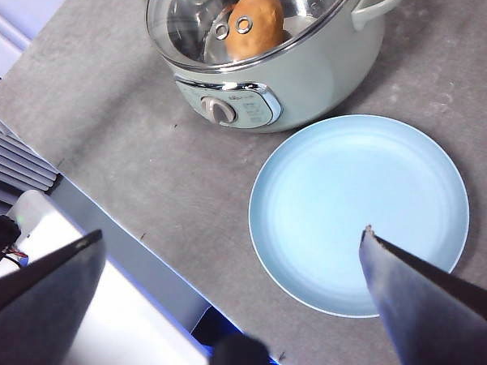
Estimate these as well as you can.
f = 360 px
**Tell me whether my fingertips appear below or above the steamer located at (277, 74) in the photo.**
The fingertips appear below the steamer located at (277, 74) in the photo.

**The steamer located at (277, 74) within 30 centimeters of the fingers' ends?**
yes

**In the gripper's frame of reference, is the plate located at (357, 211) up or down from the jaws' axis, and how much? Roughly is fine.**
The up/down move of the end effector in its own frame that lines it up with the plate located at (357, 211) is 10 centimeters down.

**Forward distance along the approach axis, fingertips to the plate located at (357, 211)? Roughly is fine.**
21 centimeters.

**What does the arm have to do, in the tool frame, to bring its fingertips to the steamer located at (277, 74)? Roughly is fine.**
You'd move 4 centimeters right, 3 centimeters up and 23 centimeters forward.

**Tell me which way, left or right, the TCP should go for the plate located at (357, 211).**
It's right for the plate located at (357, 211).

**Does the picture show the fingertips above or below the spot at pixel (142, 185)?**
In the picture, the fingertips are below the spot at pixel (142, 185).

